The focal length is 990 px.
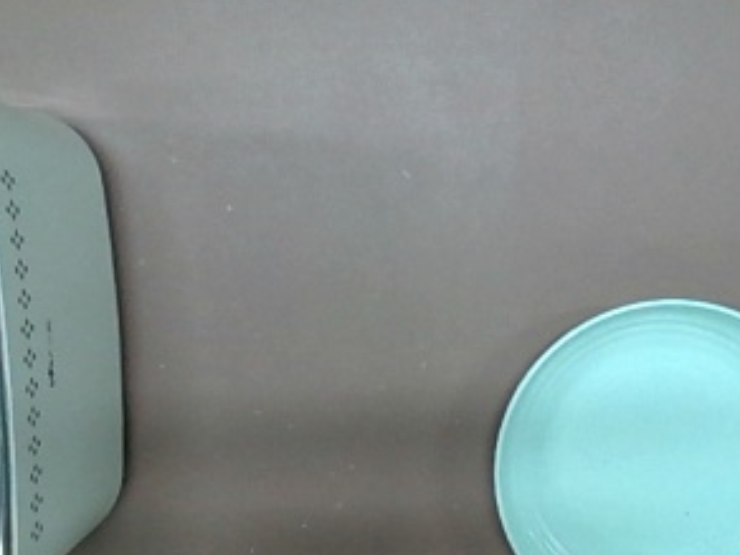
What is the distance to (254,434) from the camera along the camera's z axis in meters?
0.591

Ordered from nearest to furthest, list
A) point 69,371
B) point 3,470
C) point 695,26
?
point 3,470, point 69,371, point 695,26

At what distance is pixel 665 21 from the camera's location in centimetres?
56.3

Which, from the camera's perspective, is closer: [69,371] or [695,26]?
[69,371]

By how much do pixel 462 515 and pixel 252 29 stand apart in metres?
0.313

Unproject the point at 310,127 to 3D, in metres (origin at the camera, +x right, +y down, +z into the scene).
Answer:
(-0.034, -0.087, 0.578)

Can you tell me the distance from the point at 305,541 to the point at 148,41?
311 millimetres

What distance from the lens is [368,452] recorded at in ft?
1.927

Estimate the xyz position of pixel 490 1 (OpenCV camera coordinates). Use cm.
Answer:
(7.0, -15.9, 56.8)

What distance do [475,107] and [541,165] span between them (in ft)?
0.168

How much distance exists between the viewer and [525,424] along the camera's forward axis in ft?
1.865

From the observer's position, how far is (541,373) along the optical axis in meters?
0.564

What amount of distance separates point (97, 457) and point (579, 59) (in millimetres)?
350

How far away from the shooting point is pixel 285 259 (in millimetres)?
583

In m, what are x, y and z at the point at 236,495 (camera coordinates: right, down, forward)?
(-0.080, 0.132, 0.593)

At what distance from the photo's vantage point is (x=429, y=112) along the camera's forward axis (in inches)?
22.59

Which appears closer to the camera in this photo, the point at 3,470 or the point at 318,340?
the point at 3,470

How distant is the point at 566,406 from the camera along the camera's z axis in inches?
22.52

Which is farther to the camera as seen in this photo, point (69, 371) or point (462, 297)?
point (462, 297)

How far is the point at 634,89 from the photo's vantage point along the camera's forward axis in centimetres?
56.7

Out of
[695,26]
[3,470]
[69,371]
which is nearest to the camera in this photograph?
[3,470]

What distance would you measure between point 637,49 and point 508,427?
0.231 metres

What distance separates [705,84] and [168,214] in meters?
0.323
